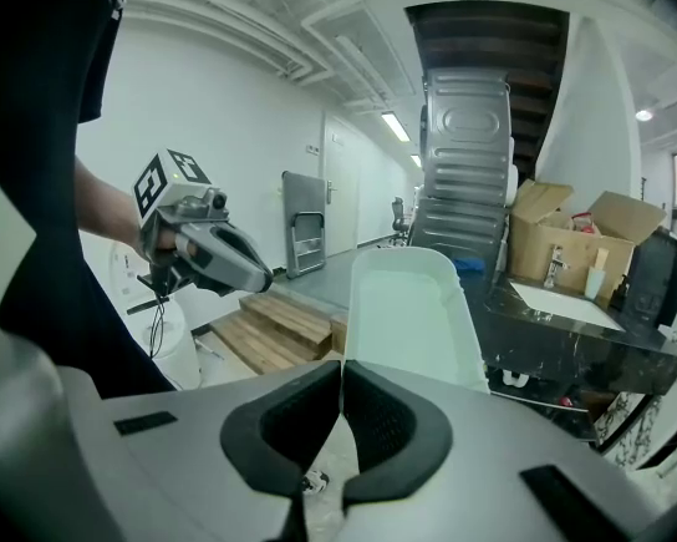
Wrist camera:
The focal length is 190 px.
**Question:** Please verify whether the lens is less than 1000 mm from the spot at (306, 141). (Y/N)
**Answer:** N

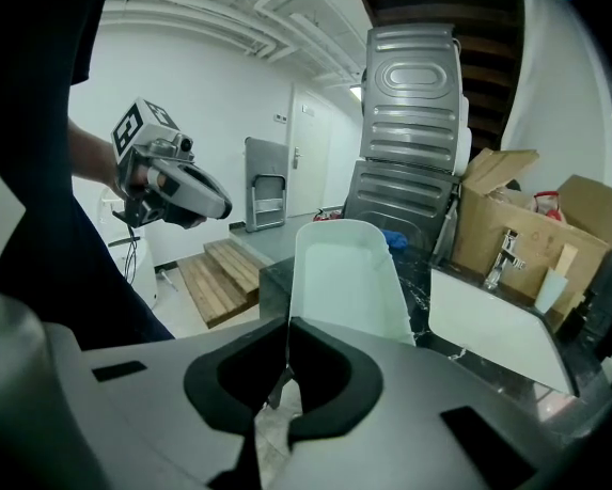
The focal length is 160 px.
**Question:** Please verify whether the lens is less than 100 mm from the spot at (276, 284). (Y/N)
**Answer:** N

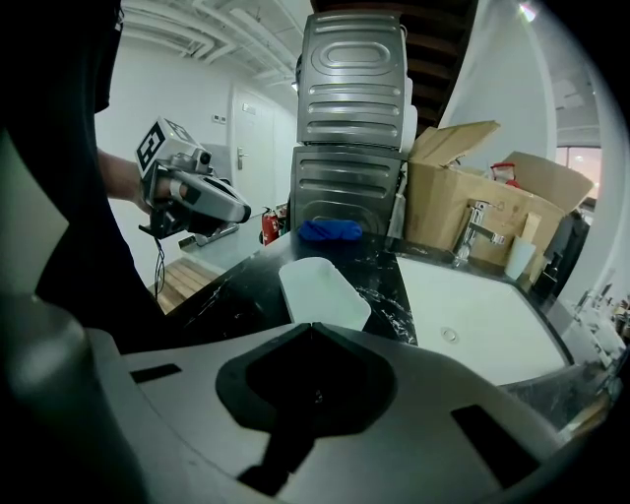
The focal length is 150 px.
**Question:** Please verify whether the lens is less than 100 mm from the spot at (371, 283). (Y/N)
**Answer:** N

